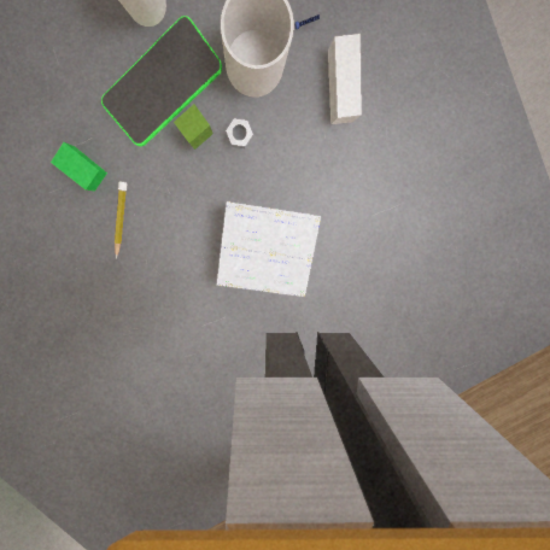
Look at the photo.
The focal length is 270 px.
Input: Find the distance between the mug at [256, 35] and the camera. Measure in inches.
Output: 14.1
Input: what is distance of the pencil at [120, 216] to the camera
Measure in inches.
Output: 15.0
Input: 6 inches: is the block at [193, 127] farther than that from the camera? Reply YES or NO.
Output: YES
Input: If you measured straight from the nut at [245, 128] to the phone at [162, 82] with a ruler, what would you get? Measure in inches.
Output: 4.9
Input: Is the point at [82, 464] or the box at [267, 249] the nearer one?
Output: box at [267, 249]
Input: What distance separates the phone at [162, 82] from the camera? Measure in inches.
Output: 13.8
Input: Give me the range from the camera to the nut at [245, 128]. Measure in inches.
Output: 14.6
